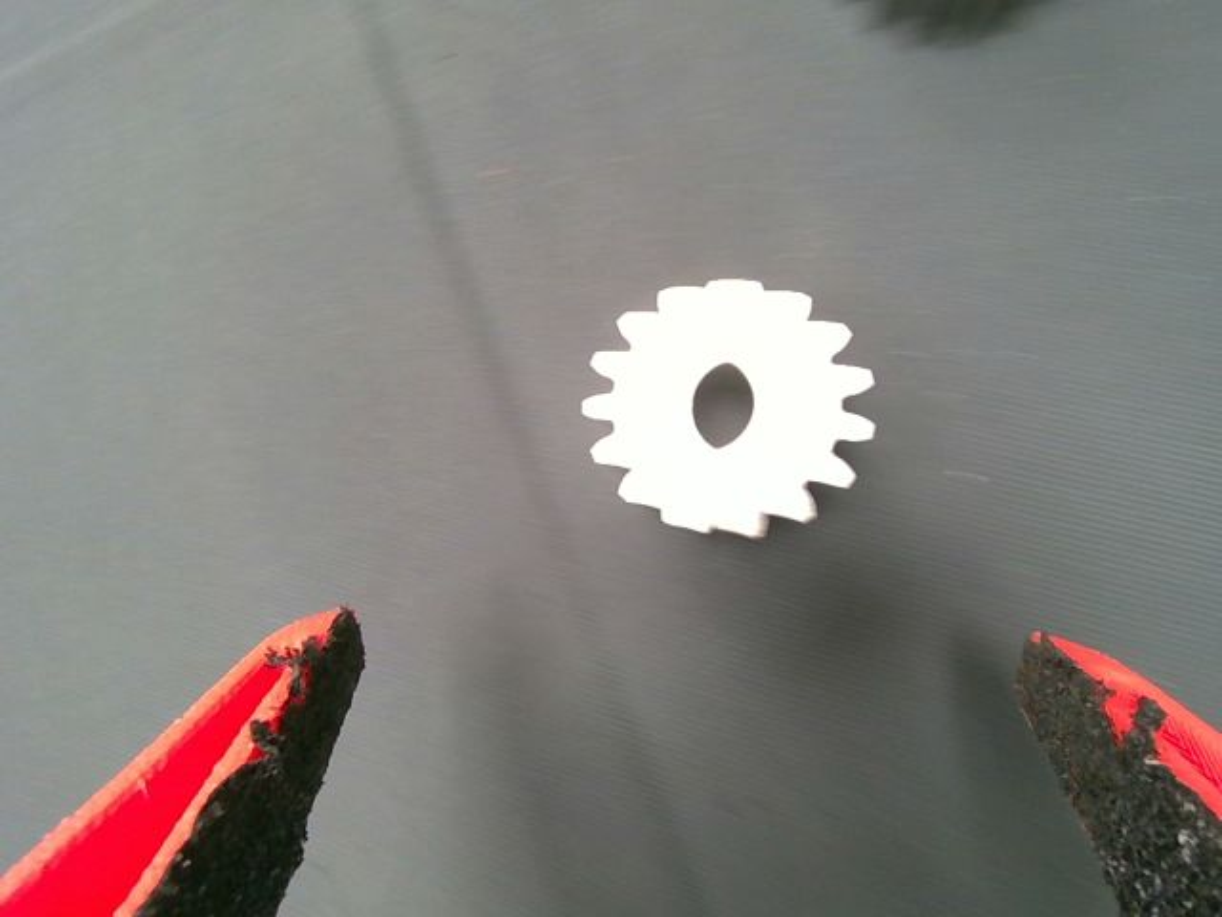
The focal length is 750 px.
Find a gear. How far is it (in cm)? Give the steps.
Location: (736, 323)
Opposite edges: (719, 527), (739, 282)
Span in pixels = √((739 − 719)² + (527 − 282)²) = 246 px
True span ≈ 4.0 cm
Distance from the camera = focal length × true span ÷ span in pixels = 750 × 4.0 ÷ 246 = 12.2 cm
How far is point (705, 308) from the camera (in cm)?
12.1
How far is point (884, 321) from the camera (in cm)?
14.0
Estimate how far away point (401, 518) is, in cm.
15.2
